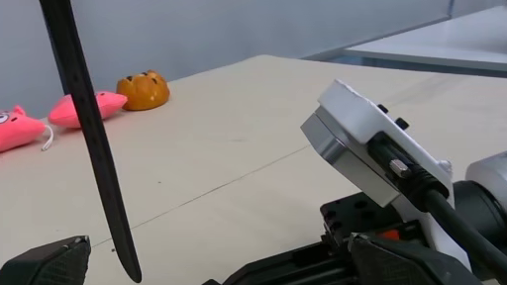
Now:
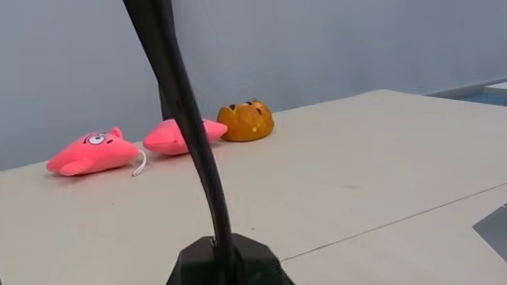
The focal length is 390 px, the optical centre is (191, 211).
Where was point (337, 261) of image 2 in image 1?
[227, 197]
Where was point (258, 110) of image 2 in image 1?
[154, 80]
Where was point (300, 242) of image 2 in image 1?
[198, 187]
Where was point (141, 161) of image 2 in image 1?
[48, 136]
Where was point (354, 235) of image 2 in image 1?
[240, 176]
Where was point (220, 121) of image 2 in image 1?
[119, 92]
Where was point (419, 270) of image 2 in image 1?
[286, 195]
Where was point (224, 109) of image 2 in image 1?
[122, 81]
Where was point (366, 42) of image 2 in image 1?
[245, 11]
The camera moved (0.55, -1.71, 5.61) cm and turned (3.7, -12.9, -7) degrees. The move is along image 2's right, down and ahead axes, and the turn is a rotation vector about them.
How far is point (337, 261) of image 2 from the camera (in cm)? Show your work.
Same point in image 1: (227, 197)
Lens distortion: small
With the camera's turn undone = (227, 197) rotated by (-3.7, 12.9, 7) degrees = (319, 232)
Parallax in y = 232 - 261 = -29 px
Pixels from centre = 232 - 211 = 21 px
Depth = (focal length · move down - pixels from centre · move ahead) / parallax = (390 · (-1.71) - 21 · 5.61) / (-29) = (-666.9 - 117.81) / (-29) = -784.71 / (-29) = 27.1 cm
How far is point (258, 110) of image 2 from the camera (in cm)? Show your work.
Same point in image 1: (154, 80)
Lens distortion: small
With the camera's turn undone = (154, 80) rotated by (-3.7, 12.9, 7) degrees = (257, 108)
Parallax in y = 108 - 110 = -2 px, too small to triangulate
Depth by eye ≈ 55.8 cm
